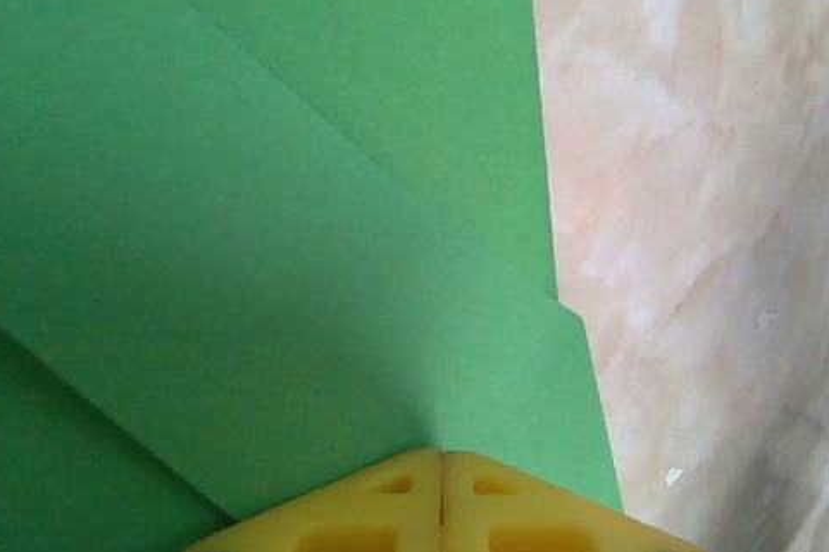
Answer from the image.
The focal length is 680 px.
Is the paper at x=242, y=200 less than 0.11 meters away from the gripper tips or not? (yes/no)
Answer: Yes
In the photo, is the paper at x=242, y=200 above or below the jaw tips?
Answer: Above
